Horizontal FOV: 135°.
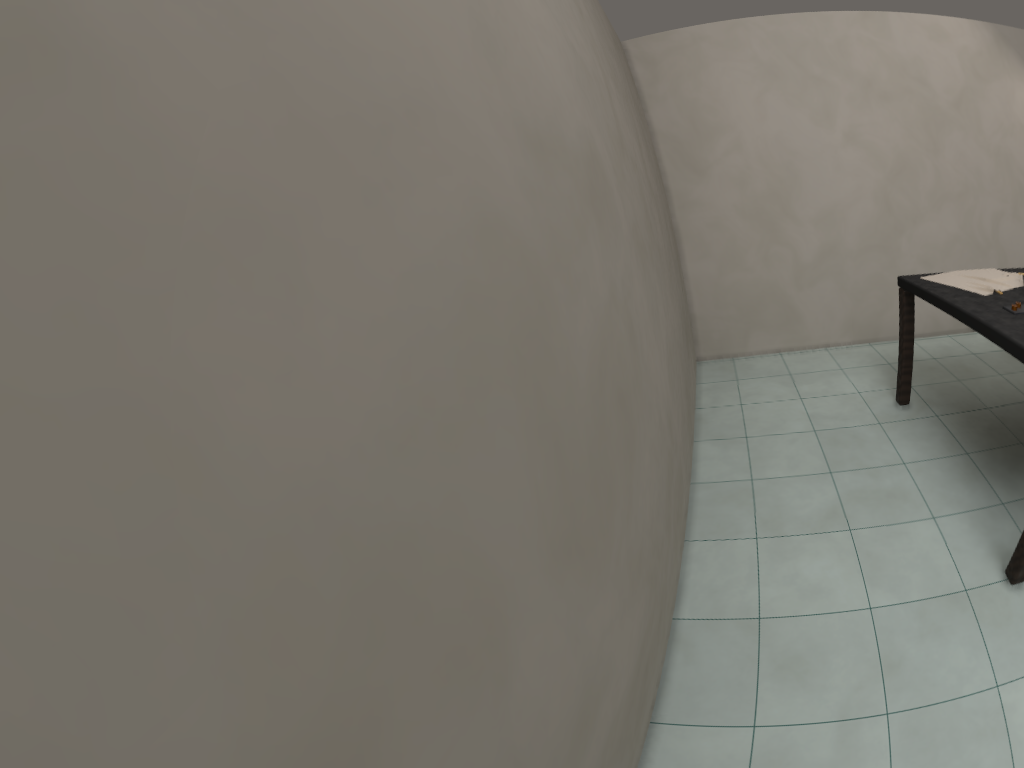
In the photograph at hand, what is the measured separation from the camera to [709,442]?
2193 millimetres

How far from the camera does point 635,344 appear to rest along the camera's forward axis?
890 millimetres

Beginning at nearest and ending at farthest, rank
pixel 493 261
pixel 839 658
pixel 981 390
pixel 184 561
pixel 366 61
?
pixel 184 561
pixel 366 61
pixel 493 261
pixel 839 658
pixel 981 390

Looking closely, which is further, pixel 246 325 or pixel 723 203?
pixel 723 203

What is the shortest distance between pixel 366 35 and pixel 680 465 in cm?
160.1

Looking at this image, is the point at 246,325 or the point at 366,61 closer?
the point at 246,325

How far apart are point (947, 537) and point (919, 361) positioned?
1816 mm

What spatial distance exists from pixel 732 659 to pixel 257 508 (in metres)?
1.406

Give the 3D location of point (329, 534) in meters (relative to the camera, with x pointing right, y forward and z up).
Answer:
(-0.086, 0.185, -0.071)

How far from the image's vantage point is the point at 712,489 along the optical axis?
182.8 cm

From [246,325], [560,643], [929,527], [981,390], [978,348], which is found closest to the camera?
[246,325]

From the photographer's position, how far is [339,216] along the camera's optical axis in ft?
0.680

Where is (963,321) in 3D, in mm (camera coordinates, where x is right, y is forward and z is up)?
(1790, 1045, 248)

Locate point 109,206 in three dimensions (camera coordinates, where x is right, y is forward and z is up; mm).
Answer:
(-144, 99, 64)

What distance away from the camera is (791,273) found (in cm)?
271.3

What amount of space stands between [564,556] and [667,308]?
1.378 m

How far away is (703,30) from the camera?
220.5cm

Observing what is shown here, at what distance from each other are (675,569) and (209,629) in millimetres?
1468

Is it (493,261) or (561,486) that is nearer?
(493,261)

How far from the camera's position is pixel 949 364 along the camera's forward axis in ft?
6.268

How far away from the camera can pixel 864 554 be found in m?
1.137

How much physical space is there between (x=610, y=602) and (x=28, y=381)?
67.7 centimetres

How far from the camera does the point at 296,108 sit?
17.7 cm
